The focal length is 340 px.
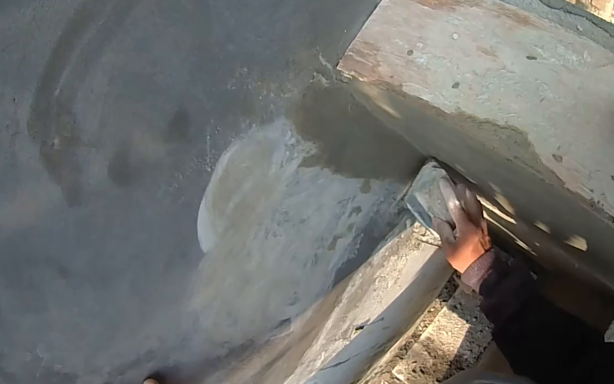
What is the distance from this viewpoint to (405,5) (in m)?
0.243

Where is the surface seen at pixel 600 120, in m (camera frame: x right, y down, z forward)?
(0.184, -0.047, 0.149)

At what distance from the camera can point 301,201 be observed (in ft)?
1.129

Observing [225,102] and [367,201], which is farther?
[367,201]

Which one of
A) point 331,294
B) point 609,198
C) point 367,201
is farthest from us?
point 331,294

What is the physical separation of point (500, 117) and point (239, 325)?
13.74 inches

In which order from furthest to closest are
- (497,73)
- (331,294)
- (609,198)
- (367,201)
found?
(331,294) > (367,201) > (497,73) > (609,198)

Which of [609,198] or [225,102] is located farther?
[225,102]

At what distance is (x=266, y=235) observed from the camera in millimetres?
329

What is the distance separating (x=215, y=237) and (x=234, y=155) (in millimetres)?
74

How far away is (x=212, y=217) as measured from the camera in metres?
0.264

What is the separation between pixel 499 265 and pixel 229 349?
1.211 feet

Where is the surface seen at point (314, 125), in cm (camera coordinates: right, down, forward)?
(0.7, -6.0, 30.0)

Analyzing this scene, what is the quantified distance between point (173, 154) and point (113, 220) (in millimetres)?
59

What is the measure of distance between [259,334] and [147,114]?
0.343 m

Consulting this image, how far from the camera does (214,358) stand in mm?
373

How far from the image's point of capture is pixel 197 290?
0.958 feet

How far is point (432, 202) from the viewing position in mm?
452

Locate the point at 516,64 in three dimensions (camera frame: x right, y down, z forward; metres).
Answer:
(0.142, -0.090, 0.188)

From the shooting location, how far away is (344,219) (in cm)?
43.5

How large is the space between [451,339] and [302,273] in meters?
1.525

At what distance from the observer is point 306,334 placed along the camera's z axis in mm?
554
